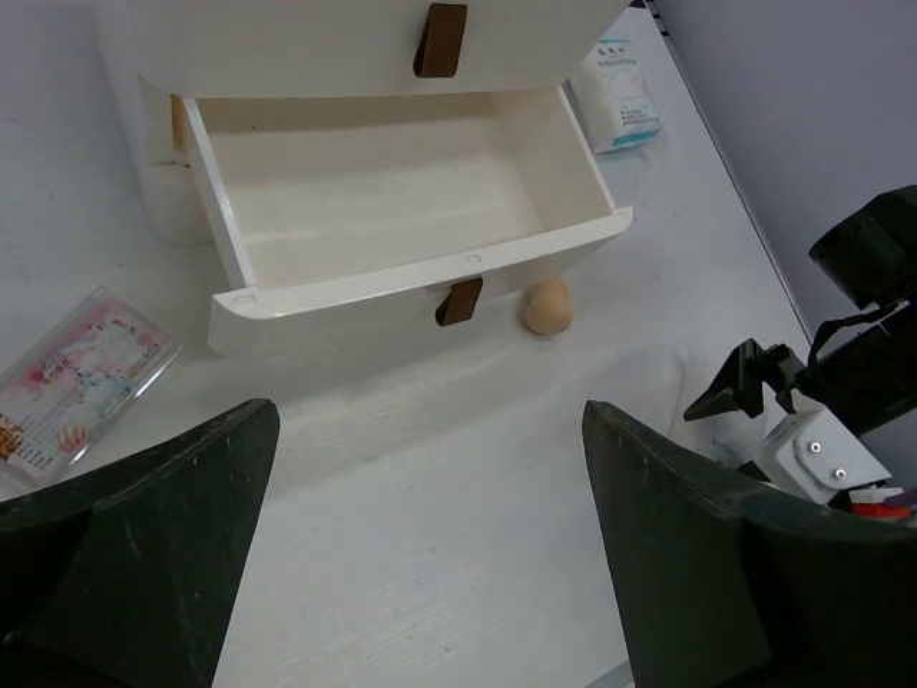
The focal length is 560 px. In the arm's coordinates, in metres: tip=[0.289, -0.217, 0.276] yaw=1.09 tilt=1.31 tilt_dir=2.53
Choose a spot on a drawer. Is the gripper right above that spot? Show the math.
Drawer: pixel (351, 207)
Where the gripper would land: (273, 514)
Error right in the picture ≈ 0.013 m
Error up in the picture ≈ 0.184 m
Picture right, in the arm's axes = (cos(yaw), sin(yaw)) = (cos(1.09), sin(1.09)) = (0.462, 0.887)
Picture up, in the arm's axes = (-sin(yaw), cos(yaw)) = (-0.887, 0.462)
Move = error right × picture right + error up × picture up = 0.013 × (0.462, 0.887) + 0.184 × (-0.887, 0.462) = (-0.157, 0.097) m
Target = tip + move = (0.289, -0.217) + (-0.157, 0.097) = (0.132, -0.120) m
Length of the move = √((-0.157)² + 0.097²) = 0.185 m
Lined up (within 0.02 m)? 0.185 ≥ 0.02, so no
